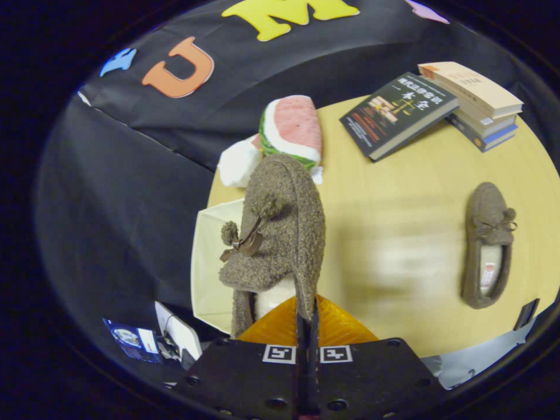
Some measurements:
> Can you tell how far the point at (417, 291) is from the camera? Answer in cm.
23.1 cm
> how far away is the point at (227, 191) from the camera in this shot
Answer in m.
0.665 m
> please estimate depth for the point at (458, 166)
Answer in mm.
241 mm
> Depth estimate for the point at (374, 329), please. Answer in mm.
249 mm
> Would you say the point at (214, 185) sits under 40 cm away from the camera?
no
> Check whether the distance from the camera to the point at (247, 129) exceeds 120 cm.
no
